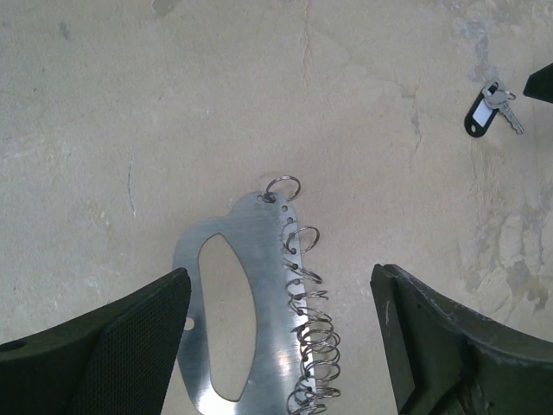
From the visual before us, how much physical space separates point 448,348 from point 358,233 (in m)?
0.186

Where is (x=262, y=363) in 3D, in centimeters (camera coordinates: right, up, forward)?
(-0.9, -9.9, 23.6)

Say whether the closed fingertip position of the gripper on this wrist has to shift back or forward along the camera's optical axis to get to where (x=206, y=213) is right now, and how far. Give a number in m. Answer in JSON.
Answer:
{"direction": "forward", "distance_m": 0.088}

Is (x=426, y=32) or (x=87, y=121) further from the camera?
(x=426, y=32)

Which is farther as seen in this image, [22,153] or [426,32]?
[426,32]

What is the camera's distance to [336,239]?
0.253 metres

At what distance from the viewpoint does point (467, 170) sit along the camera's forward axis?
28.0 centimetres

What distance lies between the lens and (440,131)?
27.7cm

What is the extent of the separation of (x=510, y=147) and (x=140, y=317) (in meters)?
0.309

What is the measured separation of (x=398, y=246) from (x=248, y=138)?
0.130 meters

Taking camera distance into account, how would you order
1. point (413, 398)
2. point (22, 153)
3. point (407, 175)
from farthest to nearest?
point (407, 175)
point (22, 153)
point (413, 398)

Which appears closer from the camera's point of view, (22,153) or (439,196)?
(22,153)

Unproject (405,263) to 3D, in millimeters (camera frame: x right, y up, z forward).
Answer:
(94, -41, 262)

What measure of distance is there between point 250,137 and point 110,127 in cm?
8.3

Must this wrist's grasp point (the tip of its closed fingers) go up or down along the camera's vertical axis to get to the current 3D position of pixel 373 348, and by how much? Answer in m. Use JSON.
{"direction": "down", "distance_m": 0.073}

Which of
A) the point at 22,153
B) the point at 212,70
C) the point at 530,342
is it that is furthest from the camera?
the point at 212,70

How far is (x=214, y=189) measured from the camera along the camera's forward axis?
238 mm

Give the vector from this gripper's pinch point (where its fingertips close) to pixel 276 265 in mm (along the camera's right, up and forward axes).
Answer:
(-4, -12, 94)

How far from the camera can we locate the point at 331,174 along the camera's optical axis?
25.5 cm

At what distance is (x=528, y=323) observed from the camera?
282 millimetres

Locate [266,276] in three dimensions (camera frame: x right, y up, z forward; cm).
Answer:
(-0.6, -4.4, 24.0)

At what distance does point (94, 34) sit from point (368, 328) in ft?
0.839

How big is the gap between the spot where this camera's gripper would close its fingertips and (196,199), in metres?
0.107

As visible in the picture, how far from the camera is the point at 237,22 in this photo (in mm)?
249

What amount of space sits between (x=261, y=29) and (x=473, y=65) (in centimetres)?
17.4

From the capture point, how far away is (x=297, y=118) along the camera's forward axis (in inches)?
9.96

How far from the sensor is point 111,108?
0.229 m
